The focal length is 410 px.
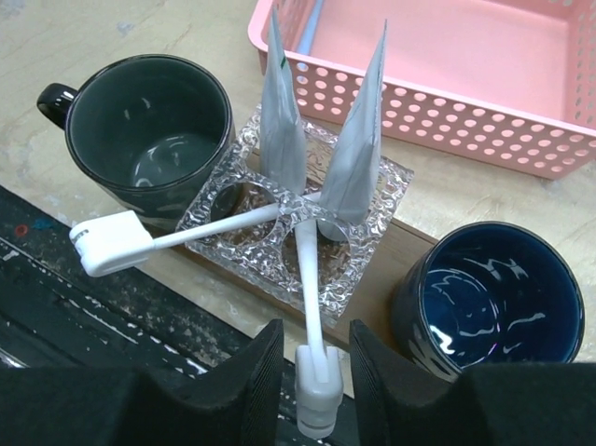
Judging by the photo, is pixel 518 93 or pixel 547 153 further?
pixel 518 93

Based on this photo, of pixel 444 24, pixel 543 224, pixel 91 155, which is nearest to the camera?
pixel 91 155

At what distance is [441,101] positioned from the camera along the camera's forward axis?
0.945 feet

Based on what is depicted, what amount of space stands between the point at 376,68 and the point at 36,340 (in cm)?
30.0

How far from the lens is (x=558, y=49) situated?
1.291 feet

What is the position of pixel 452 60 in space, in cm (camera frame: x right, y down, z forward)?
(15.2, -15.9, 38.8)

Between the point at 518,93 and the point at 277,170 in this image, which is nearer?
the point at 277,170

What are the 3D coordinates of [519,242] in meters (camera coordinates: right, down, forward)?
(0.125, 0.011, 0.220)

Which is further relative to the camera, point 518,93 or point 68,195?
point 518,93

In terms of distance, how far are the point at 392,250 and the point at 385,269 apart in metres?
0.015

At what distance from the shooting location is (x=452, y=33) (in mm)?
399

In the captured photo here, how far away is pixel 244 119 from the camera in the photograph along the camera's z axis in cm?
36.4

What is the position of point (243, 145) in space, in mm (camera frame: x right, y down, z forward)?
(-31, -44, 234)

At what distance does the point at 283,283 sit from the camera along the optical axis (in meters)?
0.212

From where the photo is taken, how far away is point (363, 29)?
39.8cm

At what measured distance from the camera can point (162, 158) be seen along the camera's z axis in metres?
0.313

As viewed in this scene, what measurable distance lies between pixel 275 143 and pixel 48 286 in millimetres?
234

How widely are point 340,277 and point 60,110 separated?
7.58 inches

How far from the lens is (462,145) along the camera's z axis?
1.098 ft

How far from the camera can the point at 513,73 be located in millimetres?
384

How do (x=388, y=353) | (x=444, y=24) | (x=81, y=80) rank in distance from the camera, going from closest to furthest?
(x=388, y=353)
(x=81, y=80)
(x=444, y=24)

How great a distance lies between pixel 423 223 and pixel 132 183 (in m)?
0.230

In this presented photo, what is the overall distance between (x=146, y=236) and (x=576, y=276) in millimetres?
332
